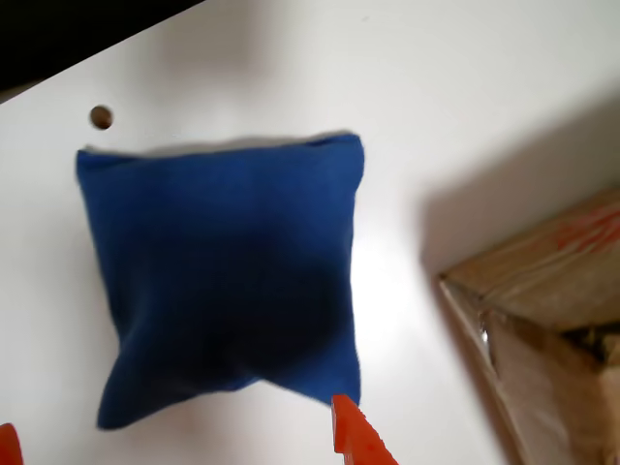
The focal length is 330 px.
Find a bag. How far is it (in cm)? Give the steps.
Position in the image: (223, 270)
Edges: (106, 289), (349, 273)
Apparent size = sqrt((349 - 106)^2 + (289 - 273)^2) = 244 px
Physical size ≈ 8.5 cm
Depth = focal length * physical size / apparent size = 330 * 8.5 / 244 = 11.5 cm
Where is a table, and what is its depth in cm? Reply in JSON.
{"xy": [100, 118], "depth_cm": 11.3}
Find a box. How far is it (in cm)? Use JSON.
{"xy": [543, 281], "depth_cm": 8.6}
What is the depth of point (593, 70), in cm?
11.5
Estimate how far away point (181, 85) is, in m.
0.11
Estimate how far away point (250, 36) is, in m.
0.11
